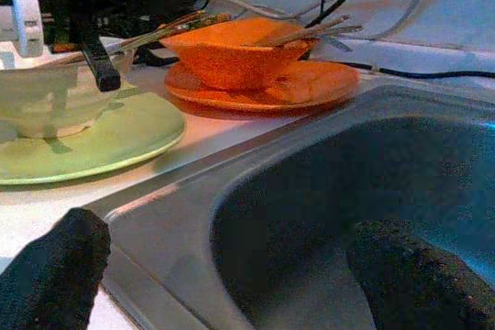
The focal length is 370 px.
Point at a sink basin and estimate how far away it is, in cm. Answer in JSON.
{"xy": [278, 187], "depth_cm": 29.9}
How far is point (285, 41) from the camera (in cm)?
36.1
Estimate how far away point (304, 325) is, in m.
0.351
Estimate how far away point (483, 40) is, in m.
0.400
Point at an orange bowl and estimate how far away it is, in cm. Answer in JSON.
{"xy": [217, 53], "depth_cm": 36.0}
